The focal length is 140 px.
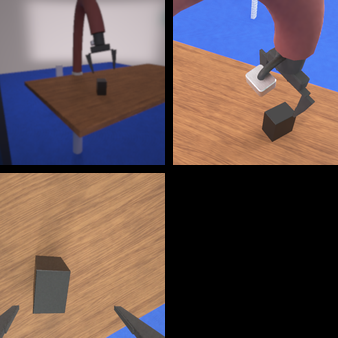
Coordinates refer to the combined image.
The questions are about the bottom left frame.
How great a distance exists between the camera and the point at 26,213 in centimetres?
22.7

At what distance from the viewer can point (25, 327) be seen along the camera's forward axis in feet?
0.929

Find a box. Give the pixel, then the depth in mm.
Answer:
(50, 285), 193 mm

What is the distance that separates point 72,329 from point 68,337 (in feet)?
0.079

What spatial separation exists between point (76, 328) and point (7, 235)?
259mm

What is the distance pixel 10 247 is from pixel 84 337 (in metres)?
0.273

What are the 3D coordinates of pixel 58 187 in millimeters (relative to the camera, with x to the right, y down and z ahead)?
(-42, -117, 235)

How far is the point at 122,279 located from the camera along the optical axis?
33.1 centimetres

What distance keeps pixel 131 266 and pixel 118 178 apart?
0.181m

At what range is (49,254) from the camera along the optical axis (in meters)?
0.260

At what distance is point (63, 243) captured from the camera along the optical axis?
0.264m

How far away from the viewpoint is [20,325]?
27.9cm

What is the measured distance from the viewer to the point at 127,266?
0.326m

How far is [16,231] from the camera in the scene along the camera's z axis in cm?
22.9

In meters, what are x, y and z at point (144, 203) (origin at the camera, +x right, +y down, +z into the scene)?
(0.120, -0.103, 0.299)
